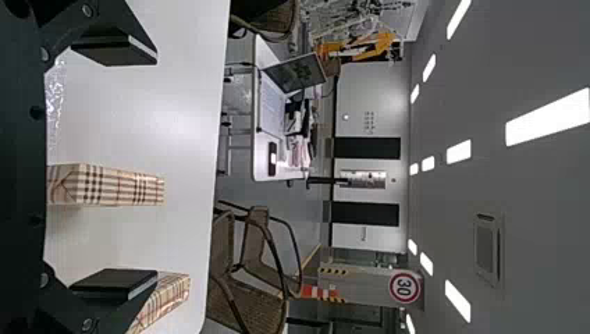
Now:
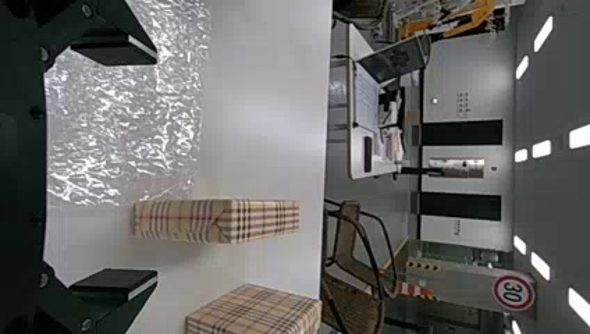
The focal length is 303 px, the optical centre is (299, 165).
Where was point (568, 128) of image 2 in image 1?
[446, 146]
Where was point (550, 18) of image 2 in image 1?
[433, 56]
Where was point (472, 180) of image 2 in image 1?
[376, 190]
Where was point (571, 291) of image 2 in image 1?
[447, 282]
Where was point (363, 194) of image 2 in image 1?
[277, 202]
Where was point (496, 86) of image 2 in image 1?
[395, 108]
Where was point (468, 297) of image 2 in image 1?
[371, 296]
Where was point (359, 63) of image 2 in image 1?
[264, 72]
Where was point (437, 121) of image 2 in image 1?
[347, 136]
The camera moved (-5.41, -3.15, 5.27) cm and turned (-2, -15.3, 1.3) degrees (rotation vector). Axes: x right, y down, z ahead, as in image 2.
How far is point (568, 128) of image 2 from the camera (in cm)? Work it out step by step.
In image 1: (446, 146)
Lens distortion: small
Corrected for the turn = (446, 146) rotated by (2, 15.3, -1.3) degrees = (564, 125)
Disparity in x = 564 - 568 = -4 px, too small to triangulate
Depth by eye ≈ 476.6 cm
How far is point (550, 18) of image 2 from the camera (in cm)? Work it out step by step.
In image 1: (433, 56)
Lens distortion: small
Corrected for the turn = (433, 56) rotated by (2, 15.3, -1.3) degrees = (546, 18)
Disparity in x = 546 - 550 = -4 px, too small to triangulate
Depth by eye ≈ 576.3 cm
